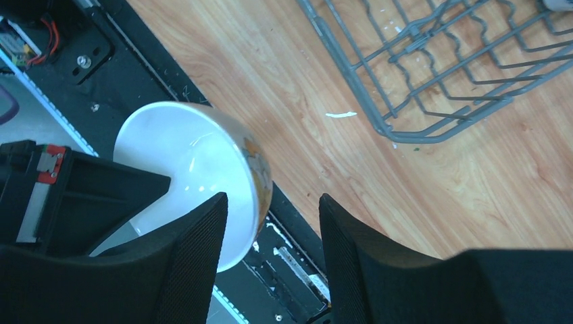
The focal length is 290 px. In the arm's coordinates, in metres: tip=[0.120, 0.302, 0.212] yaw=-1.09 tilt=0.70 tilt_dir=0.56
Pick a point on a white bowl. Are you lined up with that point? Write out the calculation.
White bowl: pixel (182, 141)
Going straight down, the gripper lands at: (291, 148)
Offset right in the picture ≈ -0.074 m
Offset up in the picture ≈ 0.022 m
Picture right, in the arm's axes = (cos(yaw), sin(yaw)) = (cos(-1.09), sin(-1.09)) = (0.462, -0.887)
Picture up, in the arm's axes = (-sin(yaw), cos(yaw)) = (0.887, 0.462)
Move = offset right × picture right + offset up × picture up = -0.074 × (0.462, -0.887) + 0.022 × (0.887, 0.462) = (-0.015, 0.076) m
Goal = tip + move = (0.120, 0.302) + (-0.015, 0.076) = (0.105, 0.378) m
Distance to move = √((-0.015)² + 0.076²) = 0.077 m
Lined up (within 0.02 m)? 0.077 ≥ 0.02, so no
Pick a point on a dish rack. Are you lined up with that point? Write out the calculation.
Dish rack: pixel (430, 35)
Going straight down, the gripper lands at: (291, 148)
Offset right in the picture ≈ 0.143 m
Offset up in the picture ≈ 0.118 m
Picture right, in the arm's axes = (cos(yaw), sin(yaw)) = (cos(-1.09), sin(-1.09)) = (0.462, -0.887)
Picture up, in the arm's axes = (-sin(yaw), cos(yaw)) = (0.887, 0.462)
Move = offset right × picture right + offset up × picture up = 0.143 × (0.462, -0.887) + 0.118 × (0.887, 0.462) = (0.171, -0.072) m
Goal = tip + move = (0.120, 0.302) + (0.171, -0.072) = (0.291, 0.230) m
Distance to move = √(0.171² + (-0.072)²) = 0.186 m
Lined up (within 0.02 m)? 0.186 ≥ 0.02, so no
